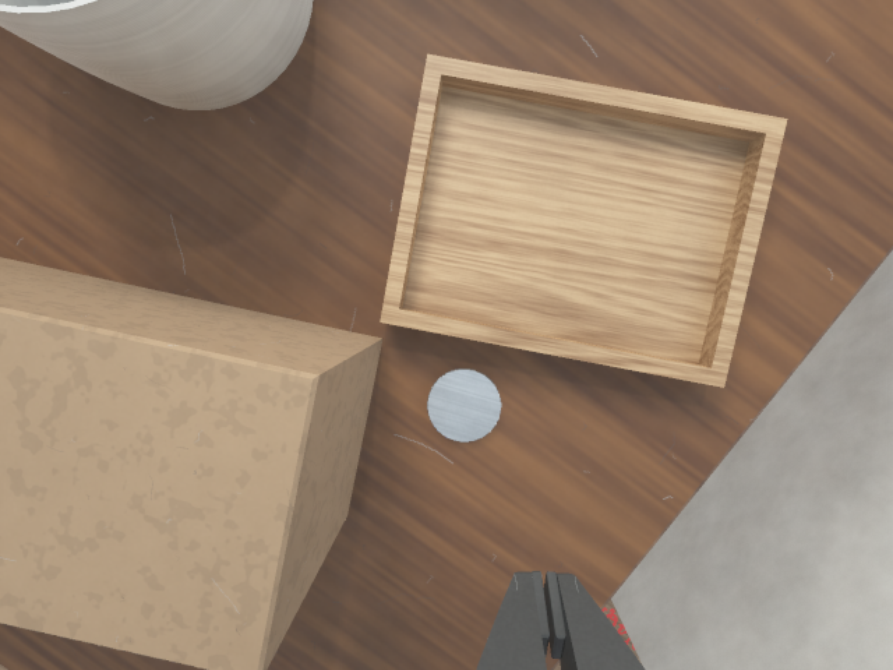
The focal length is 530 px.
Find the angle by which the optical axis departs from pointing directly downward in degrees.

5

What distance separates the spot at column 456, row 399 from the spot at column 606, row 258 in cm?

6.3

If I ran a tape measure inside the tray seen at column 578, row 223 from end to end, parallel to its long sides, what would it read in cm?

9.2

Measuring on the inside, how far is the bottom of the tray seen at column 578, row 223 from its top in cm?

0.9

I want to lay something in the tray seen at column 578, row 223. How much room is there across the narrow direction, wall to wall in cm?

6.7

